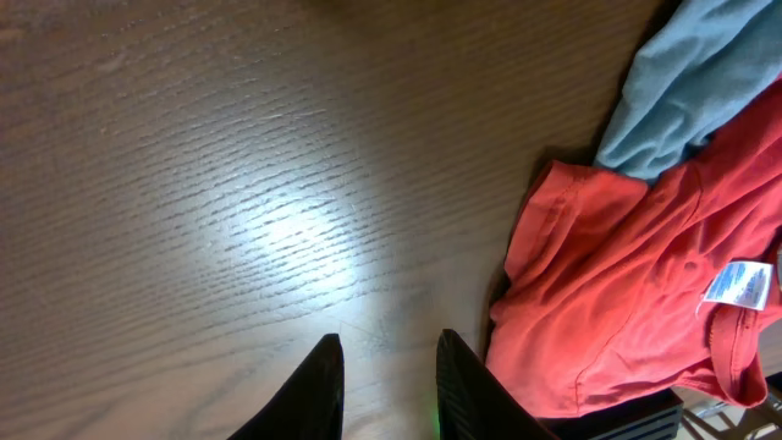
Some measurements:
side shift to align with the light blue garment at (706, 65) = right 6.1 inches
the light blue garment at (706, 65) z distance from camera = 7.5 inches
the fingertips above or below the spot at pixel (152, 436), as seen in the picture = above
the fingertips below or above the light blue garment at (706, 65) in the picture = below
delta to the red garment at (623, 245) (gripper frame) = right 5.0 inches, down 1.2 inches, forward 4.5 inches
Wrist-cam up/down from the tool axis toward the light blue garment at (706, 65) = up
